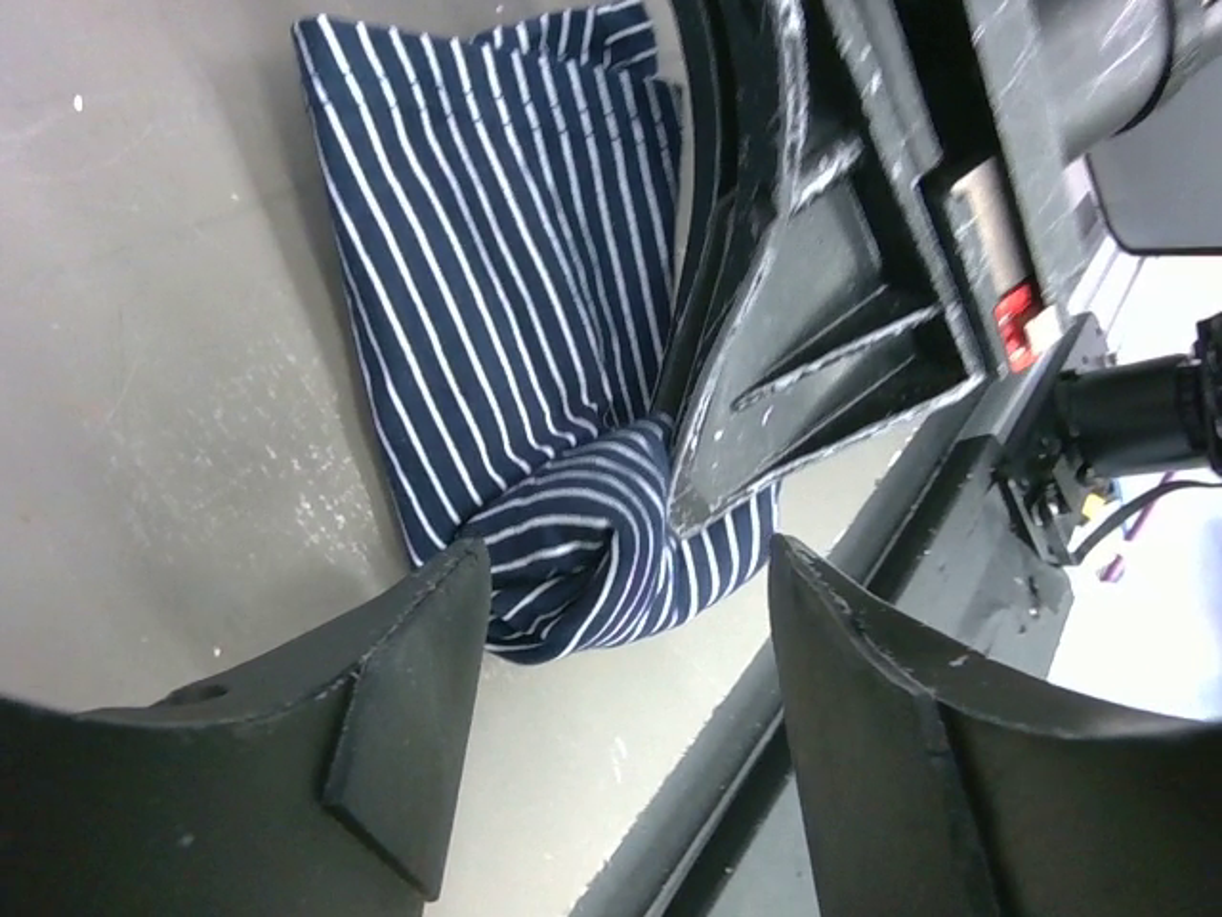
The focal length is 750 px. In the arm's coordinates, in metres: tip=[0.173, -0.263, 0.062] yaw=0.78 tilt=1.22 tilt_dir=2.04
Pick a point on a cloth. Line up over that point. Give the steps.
Cloth: pixel (623, 583)
Going straight down, the gripper lands at: (559, 564)
Gap right in the image ≈ 0.014 m
Gap up in the image ≈ -0.004 m
Image right, in the arm's axes = (cos(yaw), sin(yaw)) = (cos(0.78), sin(0.78)) = (0.711, 0.703)
Image up, in the arm's axes = (-sin(yaw), cos(yaw)) = (-0.703, 0.711)
Move = gap right × image right + gap up × image up = 0.014 × (0.711, 0.703) + (-0.004) × (-0.703, 0.711) = (0.013, 0.007) m
Target = tip + move = (0.173, -0.263) + (0.013, 0.007) = (0.186, -0.256) m
Distance to move = √(0.013² + 0.007²) = 0.015 m
Already lined up (within 0.02 m)? 0.015 < 0.02, so yes
